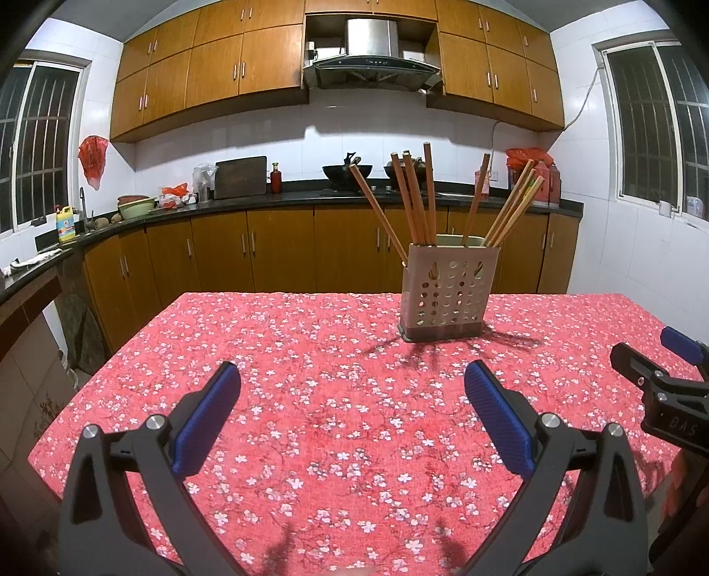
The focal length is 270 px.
* **the table at (310, 399) distance to camera (metres):** 0.28
* **sensor-to-point at (290, 76) distance (metres):** 1.30
* **distance between the point at (426, 433) and the perforated beige utensil holder at (447, 292) (metres):** 0.20
* **range to the point at (239, 223) (metres):** 1.44
* **the point at (470, 188) behind the point at (338, 233) (depth) (metres):** 0.47
* **the perforated beige utensil holder at (447, 292) camera distance (metres):** 0.37
* **camera-nearest of the point at (179, 234) and the point at (181, 471):** point at (181, 471)
* **the point at (426, 433) z distance from camera (metres):** 0.24
